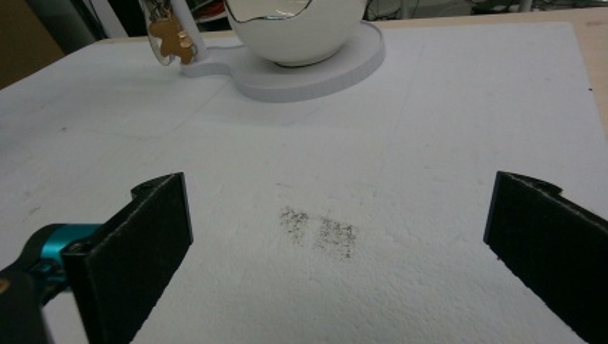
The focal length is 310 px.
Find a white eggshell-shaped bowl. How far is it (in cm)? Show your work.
Position in the image: (294, 32)
Edges: (237, 33), (350, 33)
Apparent size = 350 - 237 = 113 px
Physical size ≈ 10.5 cm
Distance from the camera = focal length * physical size / apparent size = 310 * 10.5 / 113 = 28.8 cm
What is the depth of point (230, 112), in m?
0.305
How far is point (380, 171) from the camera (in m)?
0.207
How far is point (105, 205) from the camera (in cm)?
24.0
